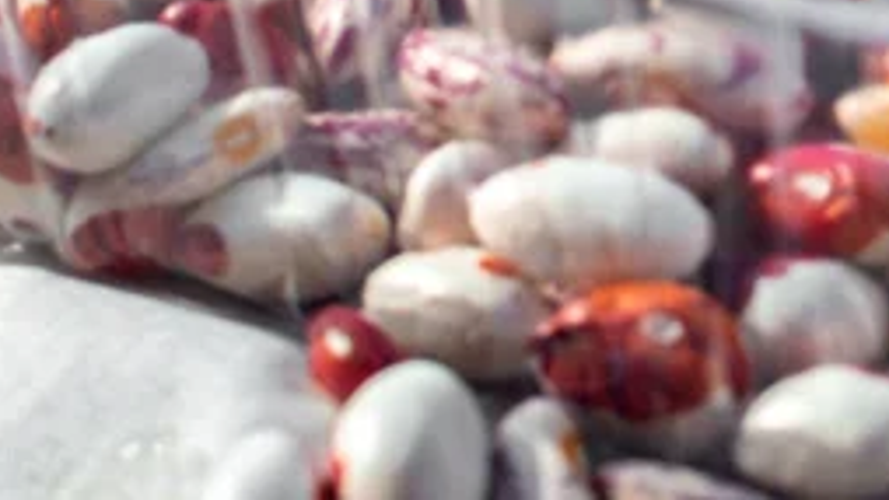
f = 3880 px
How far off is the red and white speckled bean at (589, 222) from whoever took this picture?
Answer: 9.4 in.
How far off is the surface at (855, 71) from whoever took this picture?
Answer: 9.2 in.
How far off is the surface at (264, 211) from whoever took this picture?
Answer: 10.0 in.
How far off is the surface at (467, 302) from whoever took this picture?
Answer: 9.6 in.
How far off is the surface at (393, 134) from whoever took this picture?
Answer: 9.9 in.
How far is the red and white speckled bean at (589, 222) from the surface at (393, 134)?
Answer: 0.8 in.
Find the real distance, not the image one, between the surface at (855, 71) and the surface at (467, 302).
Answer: 1.2 in.
